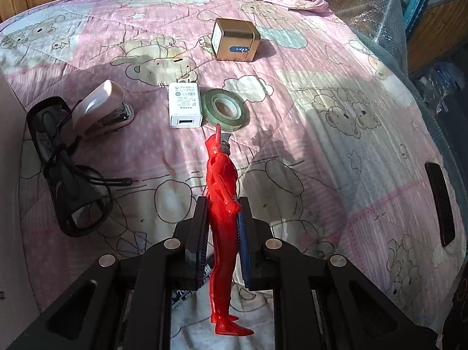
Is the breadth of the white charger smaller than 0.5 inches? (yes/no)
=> no
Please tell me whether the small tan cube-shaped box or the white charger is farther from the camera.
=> small tan cube-shaped box
